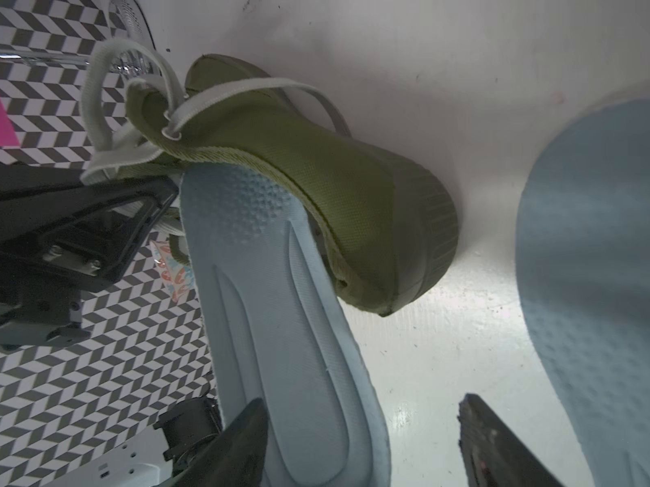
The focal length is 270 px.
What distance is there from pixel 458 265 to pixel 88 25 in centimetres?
70.2

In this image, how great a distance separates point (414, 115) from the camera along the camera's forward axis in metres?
0.129

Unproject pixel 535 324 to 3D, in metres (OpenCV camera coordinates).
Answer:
(0.086, 0.031, 0.107)

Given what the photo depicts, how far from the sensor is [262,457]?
0.290 feet

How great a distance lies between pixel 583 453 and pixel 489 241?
91 mm

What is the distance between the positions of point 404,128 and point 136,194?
0.156 metres

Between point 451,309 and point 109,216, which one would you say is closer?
point 451,309

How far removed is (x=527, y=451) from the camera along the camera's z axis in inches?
2.37

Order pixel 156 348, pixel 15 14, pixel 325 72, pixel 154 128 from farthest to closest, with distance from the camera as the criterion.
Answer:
pixel 156 348, pixel 15 14, pixel 325 72, pixel 154 128

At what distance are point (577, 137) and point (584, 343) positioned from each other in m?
0.069

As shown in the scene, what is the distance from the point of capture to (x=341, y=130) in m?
0.161

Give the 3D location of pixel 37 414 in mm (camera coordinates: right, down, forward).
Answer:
(-577, 320, 567)

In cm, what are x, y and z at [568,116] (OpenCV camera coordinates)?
(8.2, -4.0, 9.0)

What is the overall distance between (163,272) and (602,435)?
605 millimetres

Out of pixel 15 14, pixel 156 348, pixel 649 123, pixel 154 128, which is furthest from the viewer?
pixel 156 348

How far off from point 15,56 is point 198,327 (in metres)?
0.589

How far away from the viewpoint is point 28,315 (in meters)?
0.149

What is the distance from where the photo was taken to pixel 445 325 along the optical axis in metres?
0.147

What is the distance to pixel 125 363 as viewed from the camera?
652 mm

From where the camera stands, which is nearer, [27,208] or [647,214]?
[647,214]

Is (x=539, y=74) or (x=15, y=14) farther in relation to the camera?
(x=15, y=14)

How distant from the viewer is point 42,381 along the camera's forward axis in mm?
559

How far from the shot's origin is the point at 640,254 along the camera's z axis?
0.266 feet
